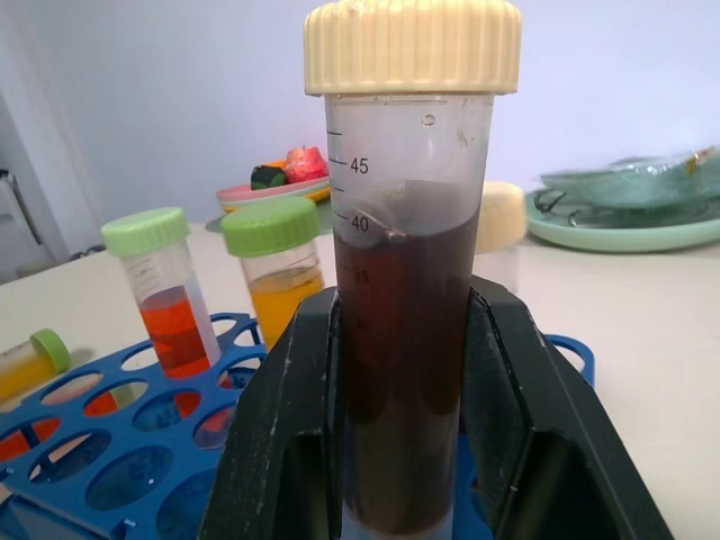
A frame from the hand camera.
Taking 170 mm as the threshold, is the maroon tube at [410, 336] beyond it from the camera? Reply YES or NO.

NO

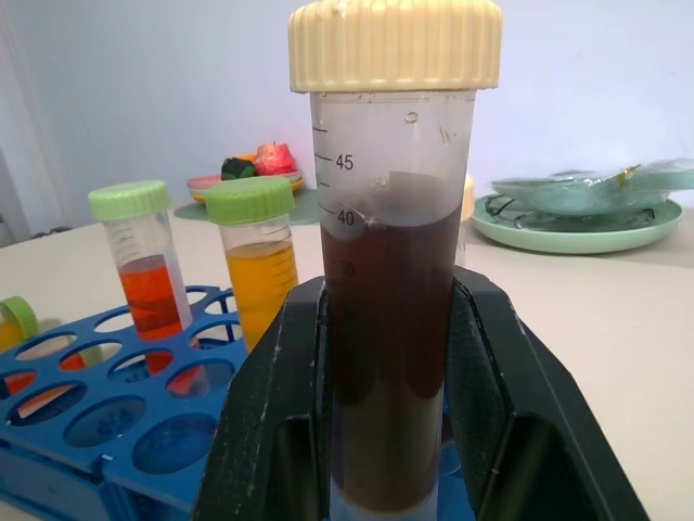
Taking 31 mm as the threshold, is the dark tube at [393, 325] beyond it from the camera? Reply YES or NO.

YES

